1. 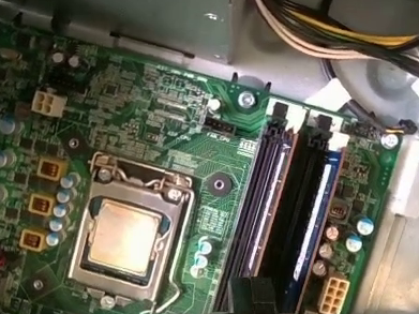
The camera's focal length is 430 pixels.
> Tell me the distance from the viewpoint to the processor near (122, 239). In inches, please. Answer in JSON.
{"value_in": 8.2}
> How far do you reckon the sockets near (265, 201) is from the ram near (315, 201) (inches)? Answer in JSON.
{"value_in": 1.0}
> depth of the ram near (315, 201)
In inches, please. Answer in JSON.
{"value_in": 7.3}
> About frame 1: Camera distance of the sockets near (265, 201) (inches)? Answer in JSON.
{"value_in": 7.9}
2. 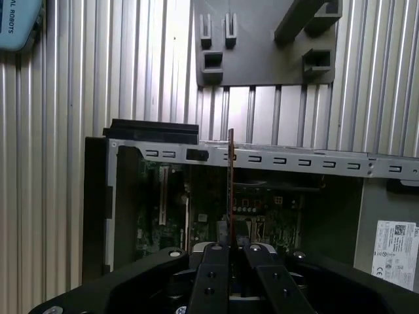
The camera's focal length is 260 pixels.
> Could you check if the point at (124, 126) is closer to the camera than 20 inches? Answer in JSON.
{"value": true}
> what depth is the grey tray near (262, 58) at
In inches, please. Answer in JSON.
{"value_in": 15.0}
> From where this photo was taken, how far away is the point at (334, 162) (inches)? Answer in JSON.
{"value_in": 9.0}
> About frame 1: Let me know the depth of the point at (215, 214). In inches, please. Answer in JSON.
{"value_in": 8.3}
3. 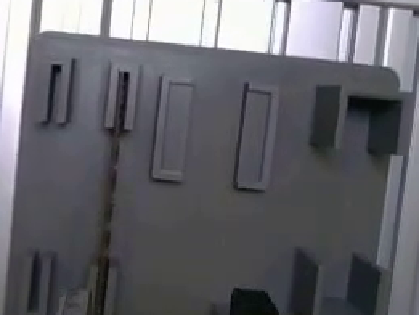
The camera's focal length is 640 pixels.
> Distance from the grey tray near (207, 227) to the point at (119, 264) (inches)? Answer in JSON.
{"value_in": 2.1}
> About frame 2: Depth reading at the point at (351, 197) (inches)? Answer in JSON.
{"value_in": 10.4}
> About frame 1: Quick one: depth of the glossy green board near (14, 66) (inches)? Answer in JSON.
{"value_in": 8.3}
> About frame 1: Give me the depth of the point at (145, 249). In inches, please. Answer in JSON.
{"value_in": 8.1}
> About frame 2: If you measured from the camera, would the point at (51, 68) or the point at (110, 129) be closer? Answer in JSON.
{"value": "point at (110, 129)"}
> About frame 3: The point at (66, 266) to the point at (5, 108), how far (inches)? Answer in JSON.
{"value_in": 3.8}
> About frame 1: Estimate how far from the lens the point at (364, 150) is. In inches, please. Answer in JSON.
{"value_in": 8.1}
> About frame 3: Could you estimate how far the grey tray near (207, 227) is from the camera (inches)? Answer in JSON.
{"value_in": 14.3}
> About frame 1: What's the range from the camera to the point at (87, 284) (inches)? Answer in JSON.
{"value_in": 8.3}
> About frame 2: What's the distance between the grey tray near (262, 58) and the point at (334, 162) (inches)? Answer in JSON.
{"value_in": 8.6}
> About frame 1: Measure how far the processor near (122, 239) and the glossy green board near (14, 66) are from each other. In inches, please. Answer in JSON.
{"value_in": 4.0}
